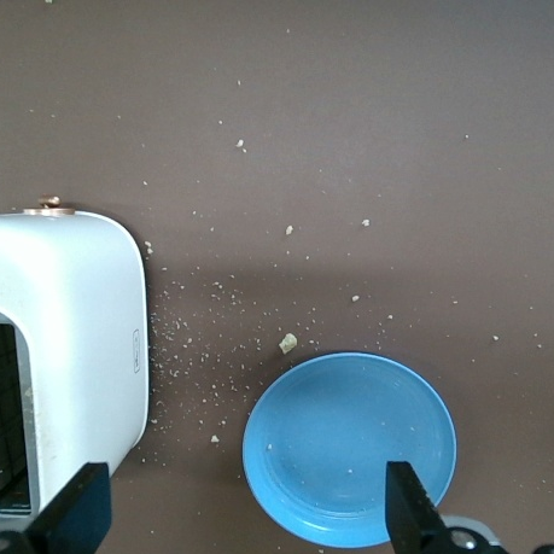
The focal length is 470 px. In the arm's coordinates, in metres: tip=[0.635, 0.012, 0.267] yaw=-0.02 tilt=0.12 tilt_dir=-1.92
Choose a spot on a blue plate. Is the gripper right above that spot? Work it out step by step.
Blue plate: pixel (348, 447)
Going straight down, the gripper lands at: (279, 301)
Error right in the picture ~ 0.064 m
Error up in the picture ~ -0.144 m
Picture right, in the arm's axes = (cos(yaw), sin(yaw)) = (cos(-0.02), sin(-0.02)) = (1.000, -0.020)
Picture up, in the arm's axes = (-sin(yaw), cos(yaw)) = (0.020, 1.000)
Move = error right * picture right + error up * picture up = 0.064 * (1.000, -0.020) + (-0.144) * (0.020, 1.000) = (0.061, -0.145) m
Target = tip + move = (0.635, 0.012) + (0.061, -0.145) = (0.696, -0.133) m
Distance to move = sqrt(0.061**2 + (-0.145)**2) = 0.157 m
Lined up (within 0.02 m)? 0.157 >= 0.02, so no
